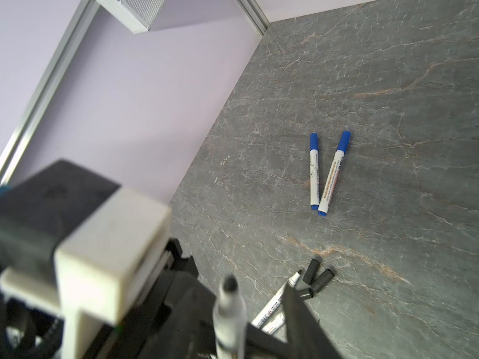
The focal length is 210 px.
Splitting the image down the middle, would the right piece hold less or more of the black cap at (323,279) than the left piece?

more

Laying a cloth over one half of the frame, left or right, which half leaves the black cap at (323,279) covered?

right

